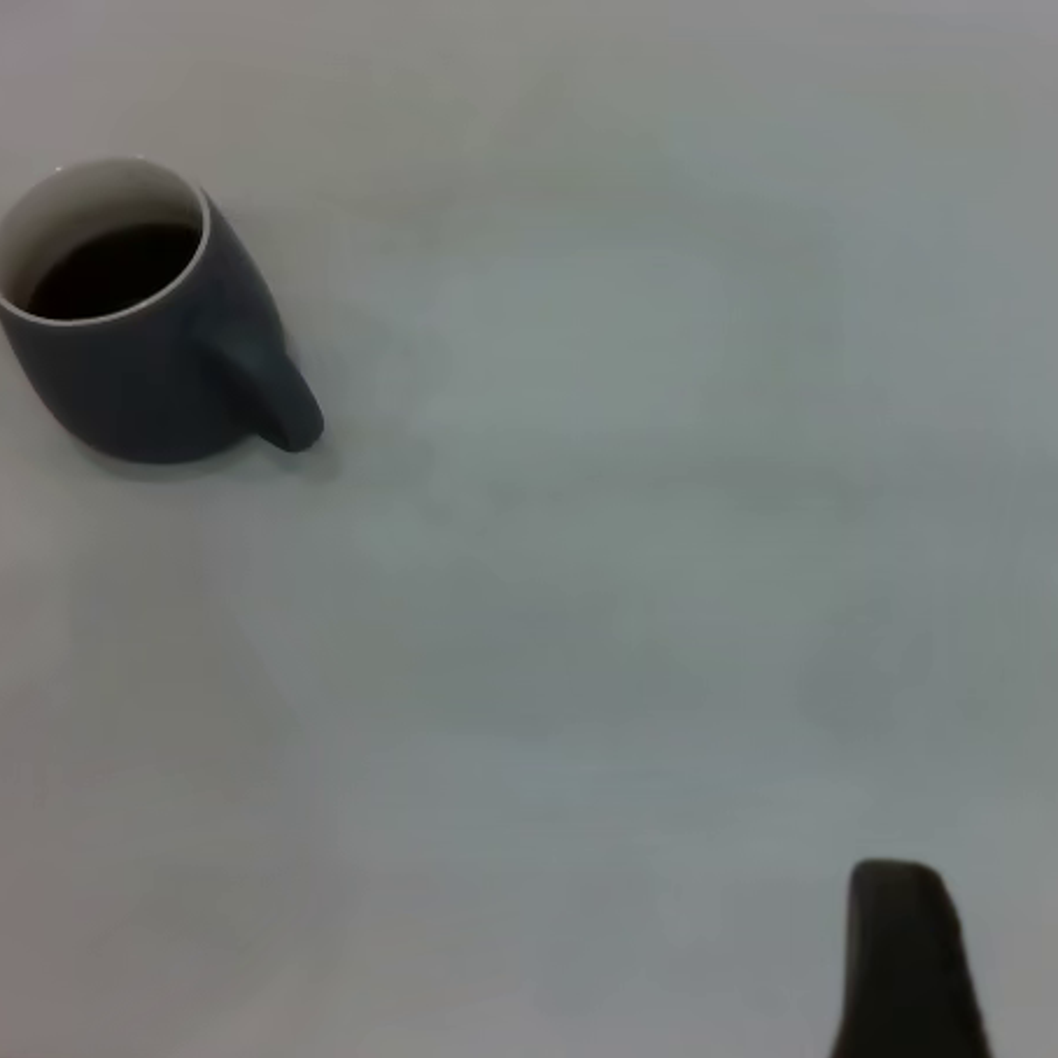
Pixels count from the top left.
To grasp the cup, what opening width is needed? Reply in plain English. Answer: About 89 millimeters, judging by the image.
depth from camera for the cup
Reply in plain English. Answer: It's 495 millimeters away.
